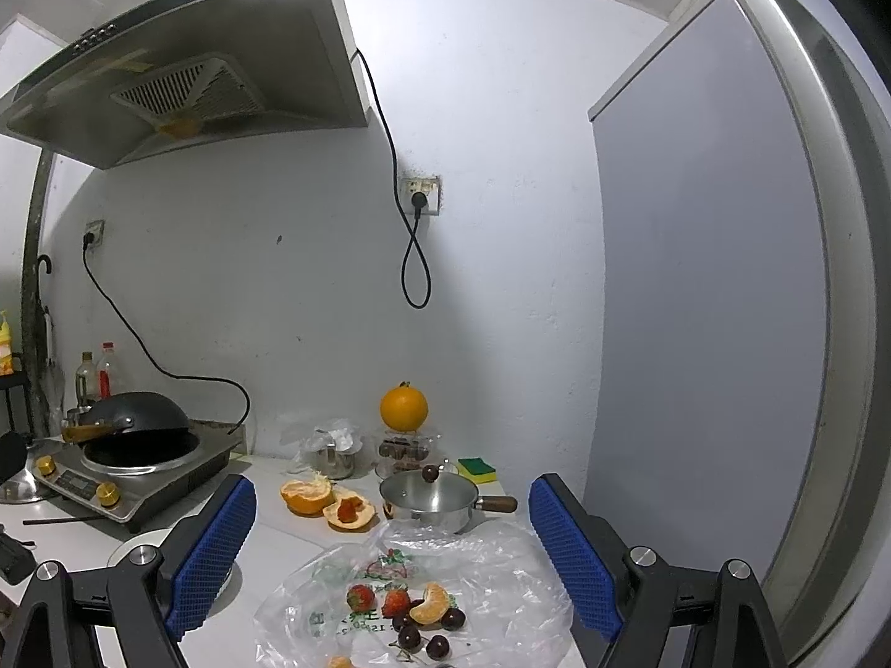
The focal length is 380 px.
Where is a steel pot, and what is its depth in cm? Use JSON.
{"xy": [433, 497], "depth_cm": 65.3}
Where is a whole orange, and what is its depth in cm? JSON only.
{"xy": [402, 408], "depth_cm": 72.4}
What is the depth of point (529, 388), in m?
0.86
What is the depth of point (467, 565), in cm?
43.6
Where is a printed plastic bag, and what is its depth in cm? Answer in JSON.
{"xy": [498, 575], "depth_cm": 41.9}
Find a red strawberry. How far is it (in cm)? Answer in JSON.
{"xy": [361, 597], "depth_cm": 39.5}
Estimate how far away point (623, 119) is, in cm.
45.6
